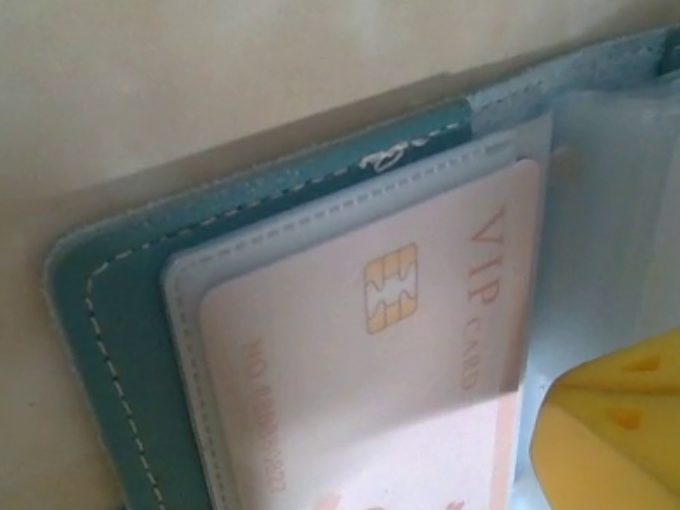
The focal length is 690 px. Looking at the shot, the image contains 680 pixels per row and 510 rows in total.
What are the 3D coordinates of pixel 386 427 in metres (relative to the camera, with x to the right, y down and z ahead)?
(0.007, 0.026, 0.102)

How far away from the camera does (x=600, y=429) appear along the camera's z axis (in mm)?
92

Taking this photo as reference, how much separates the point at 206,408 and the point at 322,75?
0.042m

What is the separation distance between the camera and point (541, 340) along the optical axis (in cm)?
12.1

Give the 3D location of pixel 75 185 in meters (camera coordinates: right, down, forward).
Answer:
(-0.027, -0.007, 0.068)

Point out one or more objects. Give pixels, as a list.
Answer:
- clear pocket [204, 415]

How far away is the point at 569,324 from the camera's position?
11.7 cm

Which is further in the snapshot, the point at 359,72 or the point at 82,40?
the point at 359,72

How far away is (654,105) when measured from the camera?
9.9cm

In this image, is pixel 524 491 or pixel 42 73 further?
pixel 524 491

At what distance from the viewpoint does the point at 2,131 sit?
2.46 inches

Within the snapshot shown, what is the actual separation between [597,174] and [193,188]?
0.061 meters

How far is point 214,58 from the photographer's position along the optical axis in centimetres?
7.3

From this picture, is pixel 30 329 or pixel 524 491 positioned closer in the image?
pixel 30 329

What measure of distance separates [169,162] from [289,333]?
25mm

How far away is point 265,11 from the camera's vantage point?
0.075 metres

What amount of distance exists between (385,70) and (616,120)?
3.6cm

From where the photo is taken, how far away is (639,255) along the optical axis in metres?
0.106
